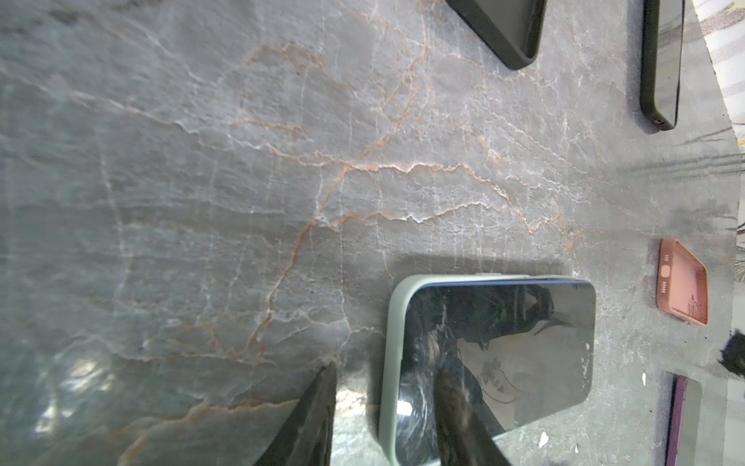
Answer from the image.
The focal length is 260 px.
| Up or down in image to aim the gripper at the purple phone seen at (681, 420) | down |
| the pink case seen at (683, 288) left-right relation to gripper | right |
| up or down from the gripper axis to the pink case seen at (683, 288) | down |
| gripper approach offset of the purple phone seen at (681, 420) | 10.8 cm |
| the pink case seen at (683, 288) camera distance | 32.0 cm |
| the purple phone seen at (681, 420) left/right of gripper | right |
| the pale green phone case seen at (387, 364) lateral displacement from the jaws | right: 0.3 cm |
